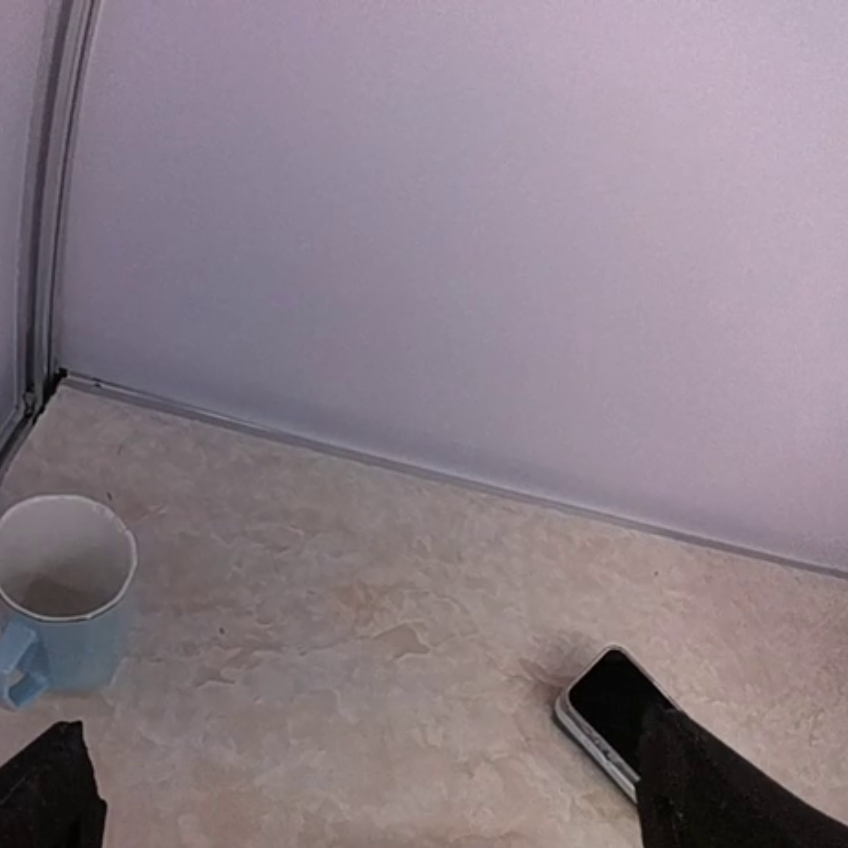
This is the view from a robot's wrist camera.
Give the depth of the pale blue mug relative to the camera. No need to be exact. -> The depth is 35 cm.
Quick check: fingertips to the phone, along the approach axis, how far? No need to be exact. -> Close to 23 cm.
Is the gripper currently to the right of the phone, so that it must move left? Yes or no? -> No.
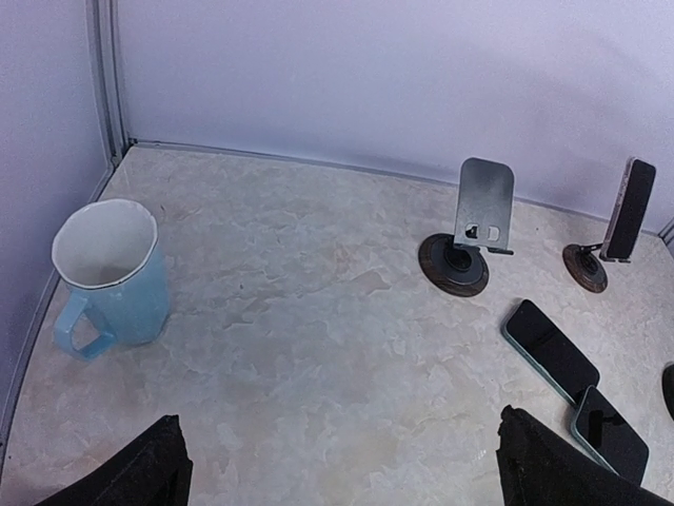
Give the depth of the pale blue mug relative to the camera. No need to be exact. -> The depth is 27 cm.
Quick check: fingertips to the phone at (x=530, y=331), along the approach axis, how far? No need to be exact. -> Close to 24 cm.
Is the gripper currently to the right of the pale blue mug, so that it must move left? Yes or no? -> Yes.
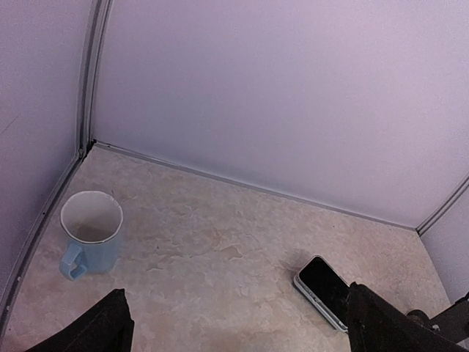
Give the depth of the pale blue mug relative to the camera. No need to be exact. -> The depth is 33 cm.
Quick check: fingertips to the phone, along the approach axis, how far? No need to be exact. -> Close to 24 cm.
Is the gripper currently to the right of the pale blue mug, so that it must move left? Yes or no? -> Yes.
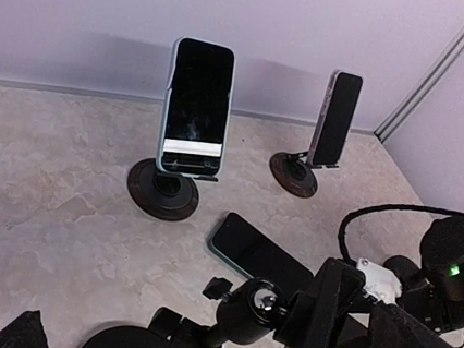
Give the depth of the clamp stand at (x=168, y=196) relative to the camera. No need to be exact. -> The depth is 46 cm.
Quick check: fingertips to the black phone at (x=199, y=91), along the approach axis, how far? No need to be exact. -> Close to 33 cm.
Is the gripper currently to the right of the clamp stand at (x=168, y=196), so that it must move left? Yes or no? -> Yes.
